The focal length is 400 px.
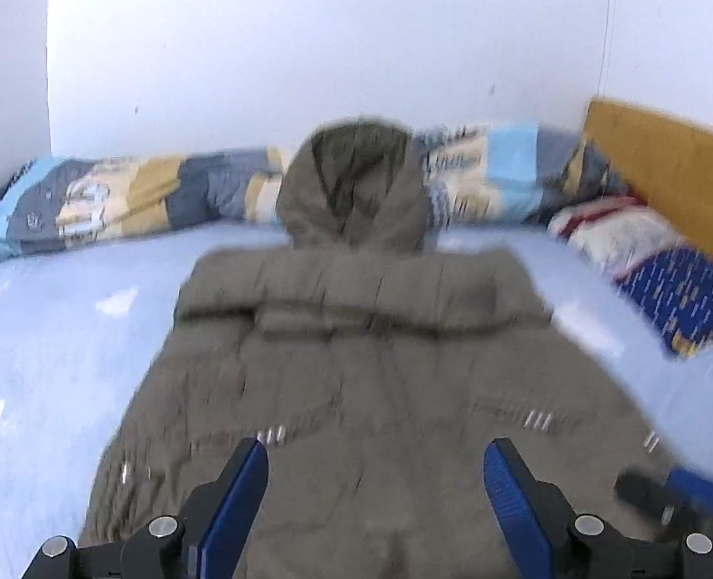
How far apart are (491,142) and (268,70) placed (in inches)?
27.57

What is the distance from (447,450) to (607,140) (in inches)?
51.53

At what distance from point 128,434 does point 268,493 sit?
139 millimetres

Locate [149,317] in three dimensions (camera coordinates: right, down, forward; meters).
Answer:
(-0.294, 0.032, 0.516)

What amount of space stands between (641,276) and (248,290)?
2.373ft

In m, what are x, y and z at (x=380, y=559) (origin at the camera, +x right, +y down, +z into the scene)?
(0.014, 0.180, 0.225)

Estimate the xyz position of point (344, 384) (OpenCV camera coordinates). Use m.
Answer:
(-0.012, 0.090, 0.372)

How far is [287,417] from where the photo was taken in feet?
1.101

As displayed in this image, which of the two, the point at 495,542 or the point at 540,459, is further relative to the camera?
the point at 540,459

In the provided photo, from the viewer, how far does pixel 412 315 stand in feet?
1.459

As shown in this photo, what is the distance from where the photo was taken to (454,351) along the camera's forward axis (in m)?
0.430

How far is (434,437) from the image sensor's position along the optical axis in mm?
322

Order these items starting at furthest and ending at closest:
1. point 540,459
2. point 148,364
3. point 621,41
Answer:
point 621,41 → point 148,364 → point 540,459

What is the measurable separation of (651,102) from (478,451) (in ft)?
4.276

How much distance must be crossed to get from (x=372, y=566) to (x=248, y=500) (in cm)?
18.9

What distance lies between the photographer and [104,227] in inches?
29.23

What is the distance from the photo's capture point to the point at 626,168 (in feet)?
3.403

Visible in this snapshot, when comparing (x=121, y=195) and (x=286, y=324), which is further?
(x=121, y=195)

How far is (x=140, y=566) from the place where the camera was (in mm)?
54

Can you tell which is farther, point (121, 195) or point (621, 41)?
point (621, 41)

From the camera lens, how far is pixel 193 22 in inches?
37.76

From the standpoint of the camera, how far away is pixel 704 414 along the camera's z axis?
0.368m

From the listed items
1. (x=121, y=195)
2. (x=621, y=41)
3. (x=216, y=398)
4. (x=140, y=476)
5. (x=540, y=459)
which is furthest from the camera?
(x=621, y=41)
